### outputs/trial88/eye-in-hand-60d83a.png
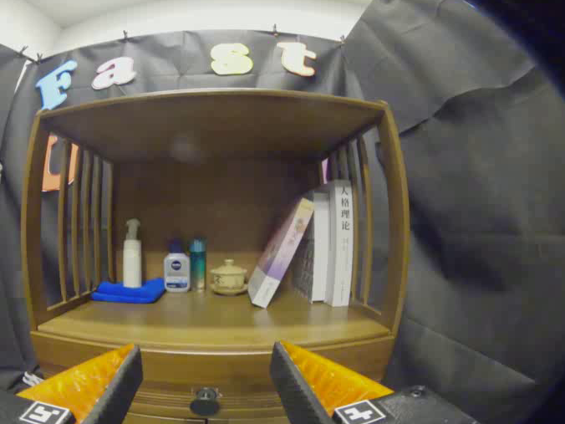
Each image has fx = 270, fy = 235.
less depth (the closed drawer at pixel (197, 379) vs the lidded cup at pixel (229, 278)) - The closed drawer
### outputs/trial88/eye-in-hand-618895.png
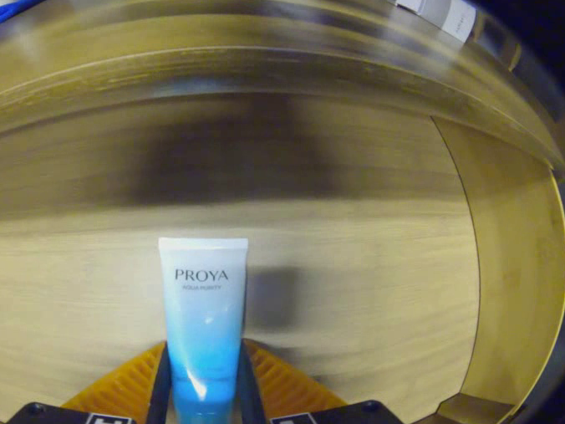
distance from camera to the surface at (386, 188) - 18.8 cm
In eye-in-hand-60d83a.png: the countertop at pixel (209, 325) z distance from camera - 37.0 cm
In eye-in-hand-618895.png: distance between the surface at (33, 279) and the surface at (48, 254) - 2.3 cm
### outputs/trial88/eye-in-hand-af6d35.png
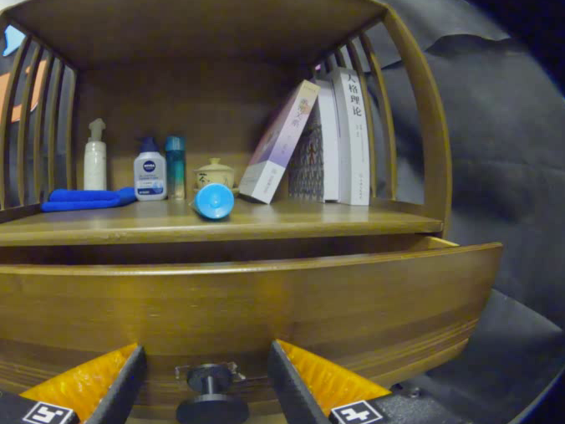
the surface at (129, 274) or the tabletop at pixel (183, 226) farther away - The tabletop at pixel (183, 226)
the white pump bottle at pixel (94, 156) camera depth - 40.5 cm
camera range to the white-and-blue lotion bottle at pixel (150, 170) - 44.8 cm
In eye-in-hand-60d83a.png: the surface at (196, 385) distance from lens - 26.8 cm
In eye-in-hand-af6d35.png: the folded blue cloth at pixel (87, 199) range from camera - 33.0 cm
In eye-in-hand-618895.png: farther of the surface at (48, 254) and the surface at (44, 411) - The surface at (48, 254)
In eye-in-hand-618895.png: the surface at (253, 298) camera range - 14.1 cm
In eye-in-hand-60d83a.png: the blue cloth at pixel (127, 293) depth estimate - 45.1 cm
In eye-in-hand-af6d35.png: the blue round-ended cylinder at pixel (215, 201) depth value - 21.6 cm
